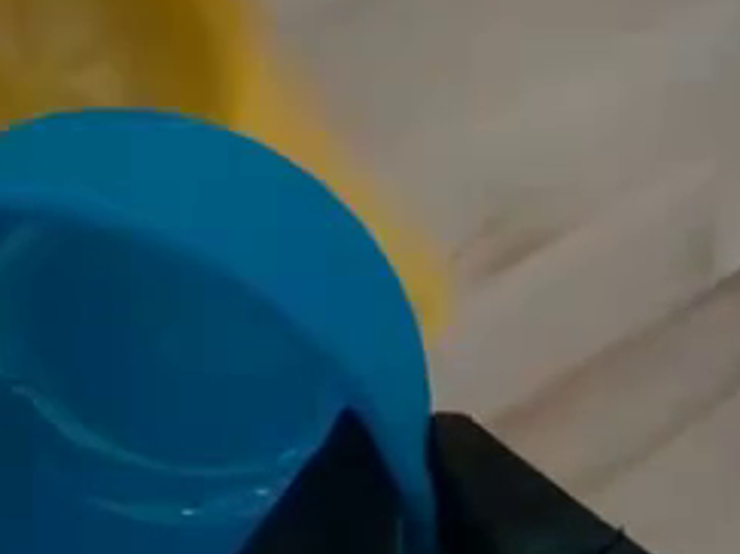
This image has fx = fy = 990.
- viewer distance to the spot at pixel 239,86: 18.1 cm
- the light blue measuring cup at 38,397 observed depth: 13.0 cm
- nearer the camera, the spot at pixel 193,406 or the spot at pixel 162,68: The spot at pixel 193,406
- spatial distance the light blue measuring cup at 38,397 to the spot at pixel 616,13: 22.2 cm
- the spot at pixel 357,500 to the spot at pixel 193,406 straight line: 5.6 cm
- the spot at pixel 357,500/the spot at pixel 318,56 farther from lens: The spot at pixel 318,56
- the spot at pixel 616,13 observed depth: 29.4 cm
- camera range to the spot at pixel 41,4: 17.2 cm
